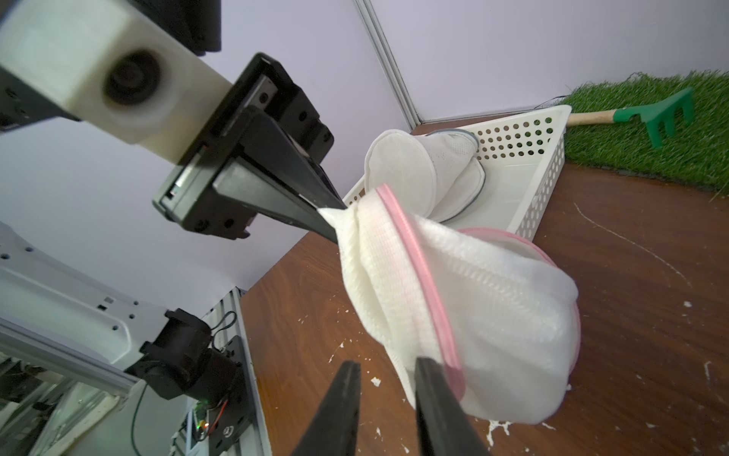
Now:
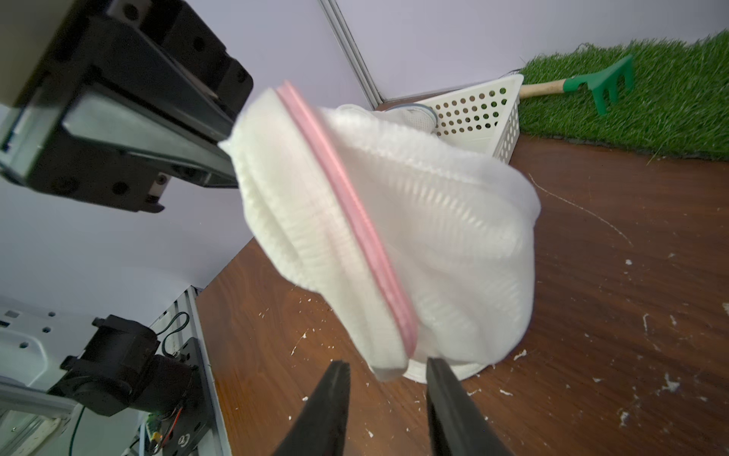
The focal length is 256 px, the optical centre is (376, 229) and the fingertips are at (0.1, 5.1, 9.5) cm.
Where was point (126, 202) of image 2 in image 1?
[230, 233]
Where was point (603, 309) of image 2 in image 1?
[657, 351]
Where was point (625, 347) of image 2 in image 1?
[683, 394]
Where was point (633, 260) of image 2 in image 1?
[693, 302]
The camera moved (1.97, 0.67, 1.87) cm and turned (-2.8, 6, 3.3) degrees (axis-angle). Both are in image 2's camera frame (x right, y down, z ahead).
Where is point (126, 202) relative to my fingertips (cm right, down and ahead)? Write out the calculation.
Same point in image 1: (230, 233)
Lens distortion: small
Without the rotation = (230, 233) rotated by (2.8, -6, -3.3) degrees = (192, 230)
Shift in x = 192 − 126 = 66 px
Pixels from centre = 192 − 376 = -184 px
Depth = (focal length × move right − pixels from centre × move ahead) ÷ shift = (256 × 1.97 − (-184) × 1.87) ÷ 66 = (504.32 − (-344.08)) ÷ 66 = 848.4 ÷ 66 = 12.9 cm
Right of the camera = (x − centre x) × depth ÷ focal length = (126 − 376) × 12.9 ÷ 256 = -12.6 cm
Down from the camera = (y − centre y) × depth ÷ focal length = (202 − 229) × 12.9 ÷ 256 = -1.4 cm
From the fingertips = (right, down, depth) − fingertips = (-12.6, -1.4, 12.9) − (0.1, 5.1, 9.5) = (-12.7, -6.5, 3.4) cm
Between the fingers? no
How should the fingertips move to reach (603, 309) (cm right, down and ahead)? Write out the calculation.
Same point in image 1: (657, 351)
Lens distortion: small
Without the rotation = (657, 351) rotated by (2.8, -6, -3.3) degrees = (605, 311)
Shift in x = 605 − 603 = 2 px, too small to triangulate
Estimated depth ≈ 21.2 cm
Right of the camera ≈ 18.8 cm
Down from the camera ≈ 6.2 cm
From the fingertips = (right, down, depth) − fingertips = (18.8, 6.2, 21.2) − (0.1, 5.1, 9.5) = (18.7, 1.1, 11.7) cm
Between the fingers? no
